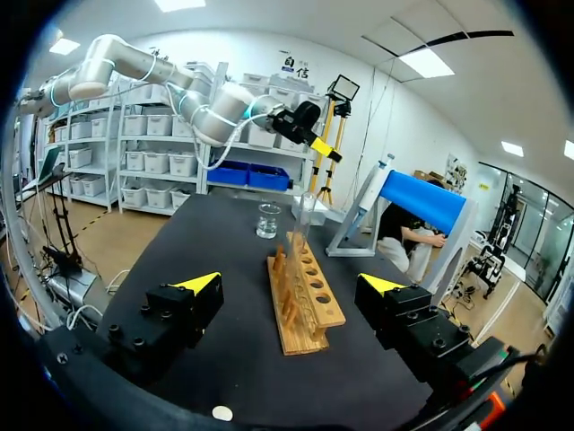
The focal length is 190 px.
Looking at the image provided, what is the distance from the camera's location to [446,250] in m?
0.21

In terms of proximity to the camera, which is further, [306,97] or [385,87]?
[385,87]

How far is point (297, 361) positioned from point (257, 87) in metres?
2.10

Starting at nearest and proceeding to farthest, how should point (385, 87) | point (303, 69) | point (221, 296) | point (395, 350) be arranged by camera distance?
point (221, 296), point (395, 350), point (303, 69), point (385, 87)

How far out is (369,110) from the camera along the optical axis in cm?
236.2

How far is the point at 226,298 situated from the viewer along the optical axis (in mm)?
297

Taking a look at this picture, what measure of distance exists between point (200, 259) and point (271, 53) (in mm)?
2612

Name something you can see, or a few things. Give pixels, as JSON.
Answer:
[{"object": "rack", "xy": [305, 306]}, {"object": "beaker", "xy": [267, 220]}]

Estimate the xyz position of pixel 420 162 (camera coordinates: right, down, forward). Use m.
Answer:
(2.421, -0.879, 2.856)

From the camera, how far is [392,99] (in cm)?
235.5

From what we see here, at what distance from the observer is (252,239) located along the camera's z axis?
20.38 inches

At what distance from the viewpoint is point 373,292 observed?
0.08 metres

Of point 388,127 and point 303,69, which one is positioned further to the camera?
point 388,127

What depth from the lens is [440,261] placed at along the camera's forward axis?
21.3 centimetres

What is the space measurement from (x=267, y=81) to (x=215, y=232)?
1.84 m

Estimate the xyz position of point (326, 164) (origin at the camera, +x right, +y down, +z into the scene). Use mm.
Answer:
(478, -613, 2485)

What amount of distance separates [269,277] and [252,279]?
0.04 meters

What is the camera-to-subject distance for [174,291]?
6.7cm
